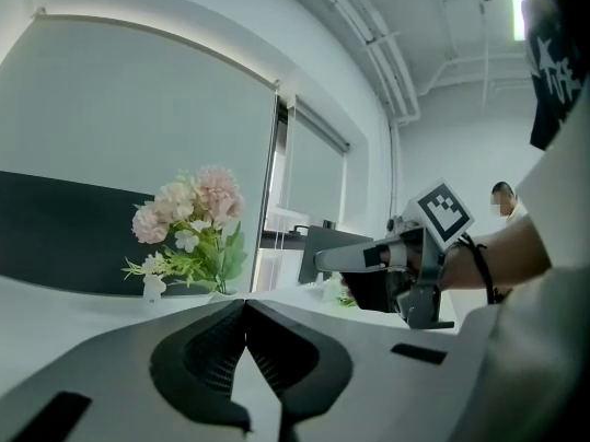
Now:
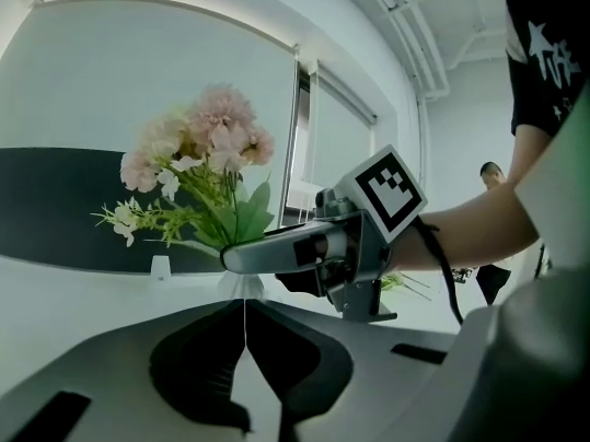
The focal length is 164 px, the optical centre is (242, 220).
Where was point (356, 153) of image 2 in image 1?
[329, 179]
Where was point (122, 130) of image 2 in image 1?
[114, 160]
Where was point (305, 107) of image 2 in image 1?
[283, 138]
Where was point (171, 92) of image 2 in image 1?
[161, 126]
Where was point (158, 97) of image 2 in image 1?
[149, 130]
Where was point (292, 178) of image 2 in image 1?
[269, 204]
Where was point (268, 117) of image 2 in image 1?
[248, 151]
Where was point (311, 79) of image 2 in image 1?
[289, 112]
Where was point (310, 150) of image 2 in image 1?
[286, 179]
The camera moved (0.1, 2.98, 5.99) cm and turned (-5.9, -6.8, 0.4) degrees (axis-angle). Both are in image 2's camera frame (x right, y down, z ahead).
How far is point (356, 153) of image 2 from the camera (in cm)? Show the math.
Match in image 1: (329, 179)
Lens distortion: too large to triangulate
Depth ~ 87.8 cm
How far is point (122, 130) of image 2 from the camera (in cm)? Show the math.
Match in image 1: (114, 160)
Lens distortion: too large to triangulate
Depth ~ 36.5 cm
